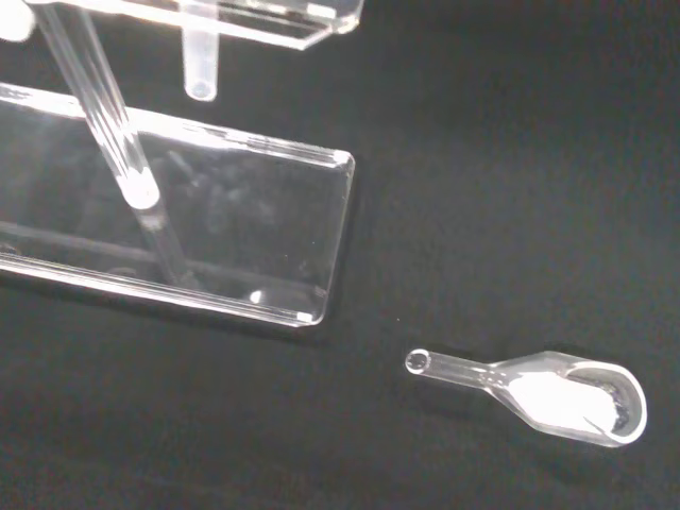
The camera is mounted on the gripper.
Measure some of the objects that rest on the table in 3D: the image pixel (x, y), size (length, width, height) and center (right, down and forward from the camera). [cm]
1. clear glass weighing funnel: [556, 393]; [10.4, 3.3, 2.3]; [8.3, 5.8, 29.1] cm

